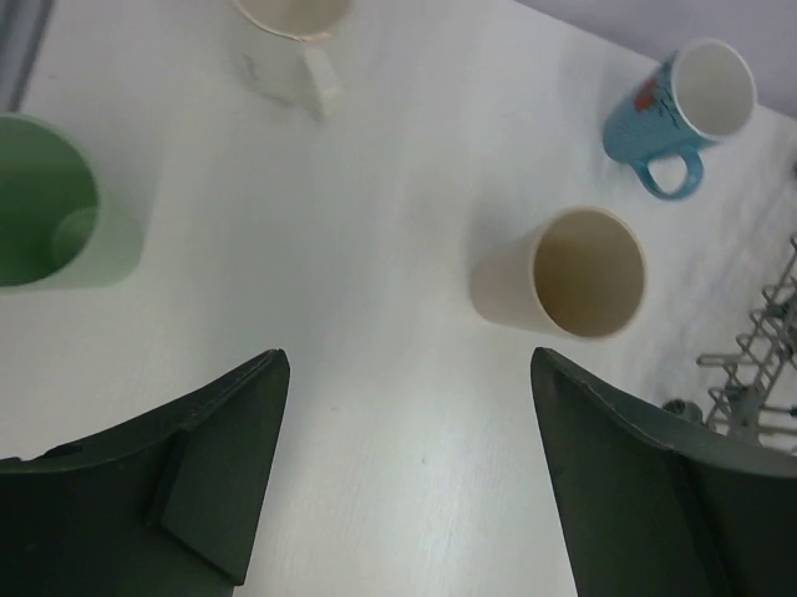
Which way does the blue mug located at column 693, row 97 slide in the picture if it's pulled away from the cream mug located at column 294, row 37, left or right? right
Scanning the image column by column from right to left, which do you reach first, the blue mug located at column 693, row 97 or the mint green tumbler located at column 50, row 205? the blue mug
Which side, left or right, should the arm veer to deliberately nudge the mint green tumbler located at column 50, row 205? left
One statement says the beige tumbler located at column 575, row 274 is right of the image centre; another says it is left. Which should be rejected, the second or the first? the second
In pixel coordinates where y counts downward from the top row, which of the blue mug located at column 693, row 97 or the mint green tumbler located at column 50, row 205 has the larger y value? the mint green tumbler
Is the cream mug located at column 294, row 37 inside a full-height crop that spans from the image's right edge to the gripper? no
